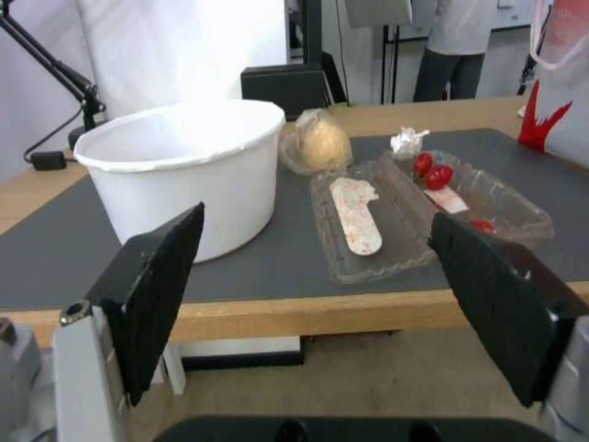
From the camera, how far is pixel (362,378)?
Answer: 113.9 centimetres
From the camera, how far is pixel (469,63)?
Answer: 200.0 centimetres
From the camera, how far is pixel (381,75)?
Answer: 271.0 centimetres
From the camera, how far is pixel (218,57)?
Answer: 82.8 centimetres
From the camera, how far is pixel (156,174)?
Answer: 25.3 centimetres
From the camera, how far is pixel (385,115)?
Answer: 75.0 centimetres
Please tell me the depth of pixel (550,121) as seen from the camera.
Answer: 45.2 centimetres
